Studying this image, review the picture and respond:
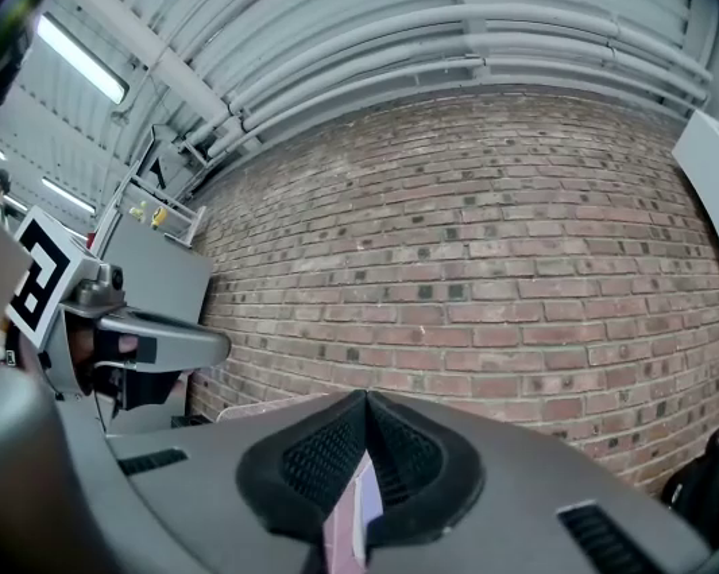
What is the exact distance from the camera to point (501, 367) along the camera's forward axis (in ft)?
1.293

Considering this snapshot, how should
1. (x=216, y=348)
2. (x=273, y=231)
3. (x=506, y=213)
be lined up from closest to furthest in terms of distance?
(x=216, y=348) → (x=506, y=213) → (x=273, y=231)

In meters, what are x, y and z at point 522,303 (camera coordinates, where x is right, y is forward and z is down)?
(0.400, 0.416, 0.040)

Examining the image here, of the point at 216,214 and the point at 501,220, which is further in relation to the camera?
the point at 216,214

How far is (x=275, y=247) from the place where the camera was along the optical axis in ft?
2.760

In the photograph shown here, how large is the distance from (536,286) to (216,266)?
1.403 metres

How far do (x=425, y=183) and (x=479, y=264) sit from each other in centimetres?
35.0

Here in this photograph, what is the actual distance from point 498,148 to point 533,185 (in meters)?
0.213

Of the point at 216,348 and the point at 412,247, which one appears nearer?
the point at 216,348

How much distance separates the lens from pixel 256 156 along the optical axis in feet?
4.530

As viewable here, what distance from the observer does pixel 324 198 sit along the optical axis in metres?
0.822

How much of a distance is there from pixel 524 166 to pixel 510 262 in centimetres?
39.0

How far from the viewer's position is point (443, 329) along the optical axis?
478mm

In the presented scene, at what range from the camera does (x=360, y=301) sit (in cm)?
59.5

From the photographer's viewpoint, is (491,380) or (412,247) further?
(412,247)

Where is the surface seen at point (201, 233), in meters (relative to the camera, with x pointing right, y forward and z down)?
(-1.192, 1.307, -0.405)

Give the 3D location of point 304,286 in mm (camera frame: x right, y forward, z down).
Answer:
(-193, 701, -3)

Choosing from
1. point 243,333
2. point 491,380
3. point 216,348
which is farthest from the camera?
point 243,333

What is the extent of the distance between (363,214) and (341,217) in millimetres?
88

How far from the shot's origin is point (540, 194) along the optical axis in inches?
18.55

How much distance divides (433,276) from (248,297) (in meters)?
0.732

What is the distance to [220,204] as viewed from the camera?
1333 mm

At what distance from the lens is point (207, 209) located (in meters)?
1.447
